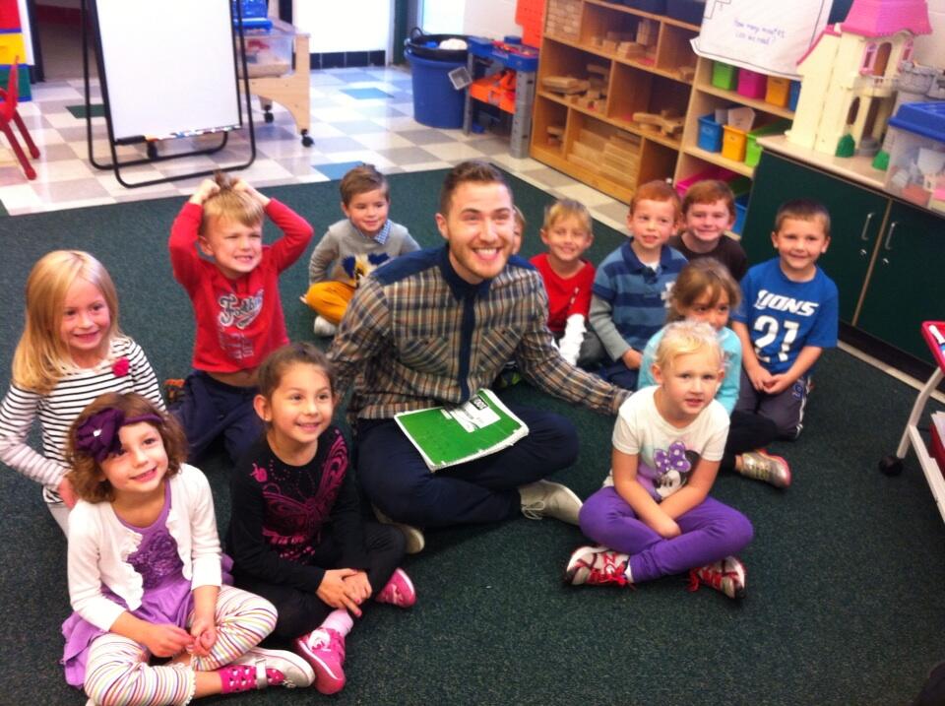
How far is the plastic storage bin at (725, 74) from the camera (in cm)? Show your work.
Edges: (723, 63), (723, 89)
Physical size ≈ 12.1 cm
Size in pixels = 89 - 63 = 26 px
Focal length ≈ 910 px
Depth = focal length * physical size / size in pixels = 910 * 12.1 / 26 = 423.5 cm
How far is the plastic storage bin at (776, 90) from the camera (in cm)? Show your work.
Edges: (779, 77), (775, 106)
Physical size ≈ 12.8 cm
Size in pixels = sqrt((779 - 775)^2 + (106 - 77)^2) = 29 px
Depth = focal length * physical size / size in pixels = 910 * 12.8 / 29 = 401.7 cm
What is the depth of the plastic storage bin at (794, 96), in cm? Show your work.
Edges: (796, 81), (791, 111)
Physical size ≈ 12.9 cm
Size in pixels = sqrt((796 - 791)^2 + (111 - 81)^2) = 30 px
Depth = focal length * physical size / size in pixels = 910 * 12.9 / 30 = 391.3 cm
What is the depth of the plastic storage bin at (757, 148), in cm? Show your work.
Edges: (787, 121), (749, 167)
Physical size ≈ 26.7 cm
Size in pixels = sqrt((787 - 749)^2 + (167 - 121)^2) = 60 px
Depth = focal length * physical size / size in pixels = 910 * 26.7 / 60 = 404.9 cm
